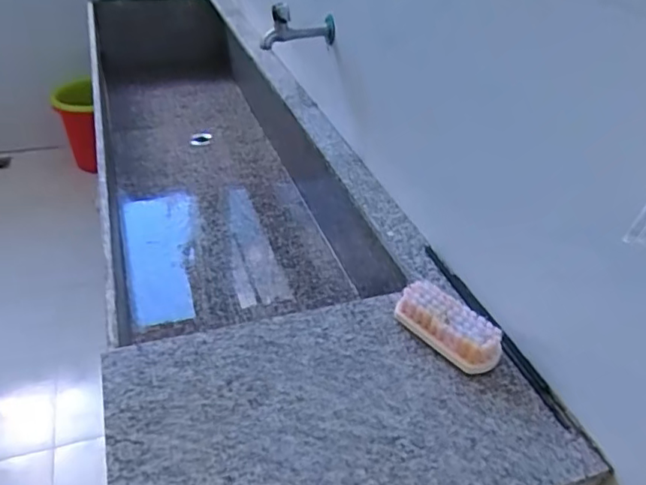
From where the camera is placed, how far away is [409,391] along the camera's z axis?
54.0cm

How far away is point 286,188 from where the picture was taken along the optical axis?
1.215 m

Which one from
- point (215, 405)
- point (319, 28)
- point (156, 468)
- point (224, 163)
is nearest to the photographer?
point (156, 468)

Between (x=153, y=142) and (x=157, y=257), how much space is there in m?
0.419

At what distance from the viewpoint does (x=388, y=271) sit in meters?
0.821

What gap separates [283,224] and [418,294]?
0.548 meters

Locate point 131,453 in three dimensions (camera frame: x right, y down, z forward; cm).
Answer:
(-15.8, 17.4, 47.1)

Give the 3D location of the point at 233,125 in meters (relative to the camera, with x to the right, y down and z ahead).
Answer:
(-0.224, -0.294, 1.422)

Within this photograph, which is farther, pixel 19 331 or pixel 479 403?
pixel 19 331

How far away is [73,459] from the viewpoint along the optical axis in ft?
4.543

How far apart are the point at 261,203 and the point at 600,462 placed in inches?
31.60

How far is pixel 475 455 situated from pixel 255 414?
192 mm

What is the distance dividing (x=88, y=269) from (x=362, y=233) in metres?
1.208

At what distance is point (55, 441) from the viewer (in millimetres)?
1424

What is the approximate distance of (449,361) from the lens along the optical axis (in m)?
0.566

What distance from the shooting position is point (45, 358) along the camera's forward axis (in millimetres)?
1592

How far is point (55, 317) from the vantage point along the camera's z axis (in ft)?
5.538

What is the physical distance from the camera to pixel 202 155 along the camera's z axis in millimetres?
1301

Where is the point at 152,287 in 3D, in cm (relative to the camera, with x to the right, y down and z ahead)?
(-28.5, 7.5, 95.1)

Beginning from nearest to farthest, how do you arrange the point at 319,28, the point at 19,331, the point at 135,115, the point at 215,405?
the point at 215,405 → the point at 319,28 → the point at 135,115 → the point at 19,331

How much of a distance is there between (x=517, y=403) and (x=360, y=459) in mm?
161

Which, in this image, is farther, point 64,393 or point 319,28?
point 64,393

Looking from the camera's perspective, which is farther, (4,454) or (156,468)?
(4,454)
